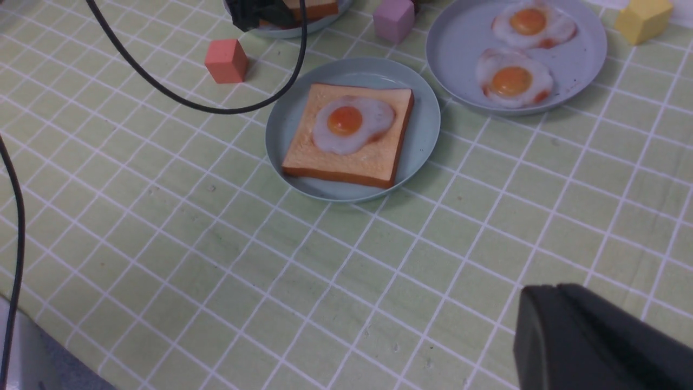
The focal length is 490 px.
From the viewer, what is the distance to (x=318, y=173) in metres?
0.497

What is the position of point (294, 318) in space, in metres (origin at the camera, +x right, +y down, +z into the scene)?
(-0.056, 0.103, 0.441)

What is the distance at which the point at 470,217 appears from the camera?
1.509 feet

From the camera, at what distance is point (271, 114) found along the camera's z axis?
53.3cm

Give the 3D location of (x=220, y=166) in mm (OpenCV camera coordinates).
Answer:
(-150, -41, 539)

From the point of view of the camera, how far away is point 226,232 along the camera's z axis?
0.496 metres

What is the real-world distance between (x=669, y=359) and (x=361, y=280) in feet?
1.243

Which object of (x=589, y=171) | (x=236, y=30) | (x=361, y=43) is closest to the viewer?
(x=589, y=171)

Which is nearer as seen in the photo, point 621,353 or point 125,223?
point 621,353

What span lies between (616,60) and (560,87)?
7.1 cm

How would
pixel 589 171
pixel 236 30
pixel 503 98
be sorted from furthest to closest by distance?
pixel 236 30 → pixel 503 98 → pixel 589 171

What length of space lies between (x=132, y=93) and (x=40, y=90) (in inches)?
5.61

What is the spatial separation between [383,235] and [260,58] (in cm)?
29.5

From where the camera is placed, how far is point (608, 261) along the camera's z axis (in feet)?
1.373

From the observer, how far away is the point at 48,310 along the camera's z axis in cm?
48.7

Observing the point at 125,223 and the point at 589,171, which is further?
the point at 125,223

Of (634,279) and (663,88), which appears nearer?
(634,279)

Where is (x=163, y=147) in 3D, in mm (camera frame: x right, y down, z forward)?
(-222, -65, 566)

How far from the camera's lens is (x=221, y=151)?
54.9cm

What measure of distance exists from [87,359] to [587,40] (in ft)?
1.948

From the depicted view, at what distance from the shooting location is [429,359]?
15.92 inches

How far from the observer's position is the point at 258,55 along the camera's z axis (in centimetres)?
61.4

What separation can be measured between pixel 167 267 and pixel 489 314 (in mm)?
310
